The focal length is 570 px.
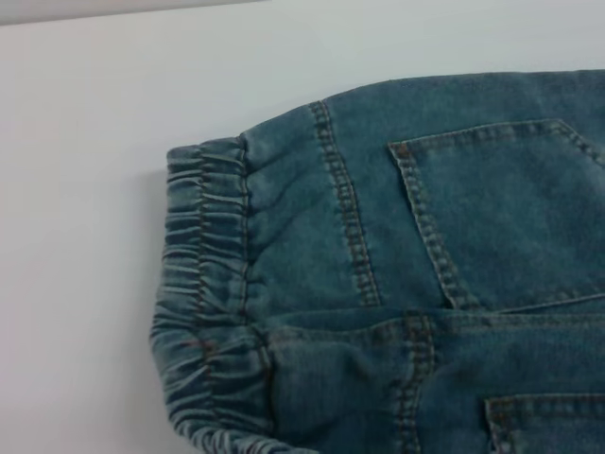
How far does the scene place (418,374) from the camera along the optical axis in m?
0.252

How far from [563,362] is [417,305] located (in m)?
0.068

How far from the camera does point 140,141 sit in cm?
33.0

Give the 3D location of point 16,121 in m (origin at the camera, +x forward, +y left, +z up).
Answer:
(0.335, 0.161, 0.063)

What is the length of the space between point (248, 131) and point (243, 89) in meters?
0.055

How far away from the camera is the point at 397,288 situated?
0.934ft

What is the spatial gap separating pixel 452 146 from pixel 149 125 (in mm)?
176

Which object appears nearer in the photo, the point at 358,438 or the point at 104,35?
the point at 358,438

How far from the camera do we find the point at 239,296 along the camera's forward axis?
0.273 metres

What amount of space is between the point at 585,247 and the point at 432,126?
0.106m

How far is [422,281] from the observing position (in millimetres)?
287

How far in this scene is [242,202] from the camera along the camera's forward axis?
0.296 metres

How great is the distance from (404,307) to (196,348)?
0.100 meters

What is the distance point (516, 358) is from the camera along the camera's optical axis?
0.260 m

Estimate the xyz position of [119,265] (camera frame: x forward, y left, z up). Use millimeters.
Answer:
(287, 88, -17)

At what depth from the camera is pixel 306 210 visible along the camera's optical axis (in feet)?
0.987

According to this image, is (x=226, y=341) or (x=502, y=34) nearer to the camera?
(x=226, y=341)

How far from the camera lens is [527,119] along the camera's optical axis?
0.348m

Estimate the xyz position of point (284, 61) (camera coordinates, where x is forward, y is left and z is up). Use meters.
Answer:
(0.372, 0.008, 0.109)

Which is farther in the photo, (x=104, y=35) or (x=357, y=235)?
(x=104, y=35)

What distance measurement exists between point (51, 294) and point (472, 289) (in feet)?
0.667
